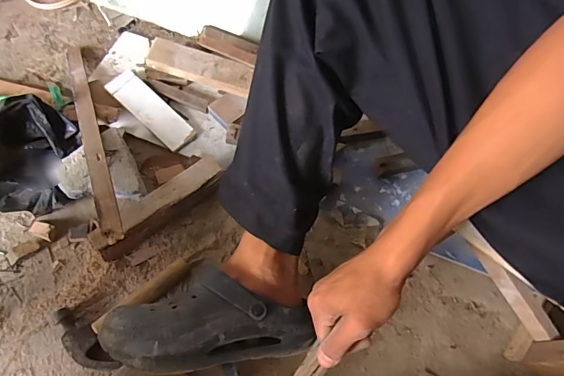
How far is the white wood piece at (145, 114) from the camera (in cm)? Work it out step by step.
Opposite edges: (115, 76), (187, 144)
Real span ≈ 18.0 cm
Span in pixels = √((187 - 115)² + (144 - 76)²) = 99 px
Focal length ≈ 400 px
Distance from the camera = focal length · real span / span in pixels = 400 · 18.0 / 99 = 72.7 cm
